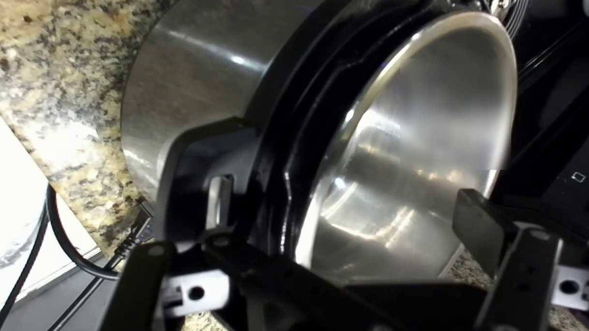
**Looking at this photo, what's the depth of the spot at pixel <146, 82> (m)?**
Depth: 0.23 m.

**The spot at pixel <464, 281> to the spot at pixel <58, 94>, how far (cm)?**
About 50 cm apart.

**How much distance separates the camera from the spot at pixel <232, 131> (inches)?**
Looks like 5 in.

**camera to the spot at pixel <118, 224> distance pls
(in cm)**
Estimated at 31 cm.

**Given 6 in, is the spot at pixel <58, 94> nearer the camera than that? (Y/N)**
N

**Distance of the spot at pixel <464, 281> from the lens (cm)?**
It's roughly 47 cm from the lens.

